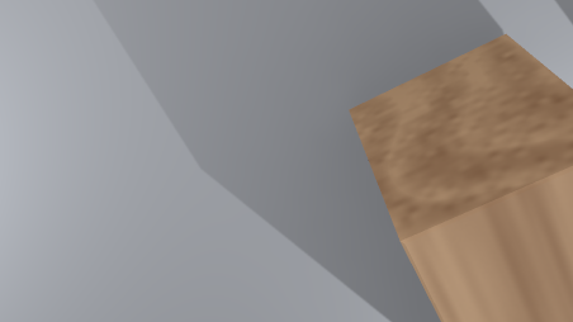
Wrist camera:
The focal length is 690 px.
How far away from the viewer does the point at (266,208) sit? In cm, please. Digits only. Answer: 17.5
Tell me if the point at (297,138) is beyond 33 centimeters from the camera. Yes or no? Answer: No.
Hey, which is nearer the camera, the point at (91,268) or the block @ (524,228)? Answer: block @ (524,228)
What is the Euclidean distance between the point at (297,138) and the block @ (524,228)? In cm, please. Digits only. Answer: 6.6
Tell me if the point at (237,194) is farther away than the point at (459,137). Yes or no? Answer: Yes.
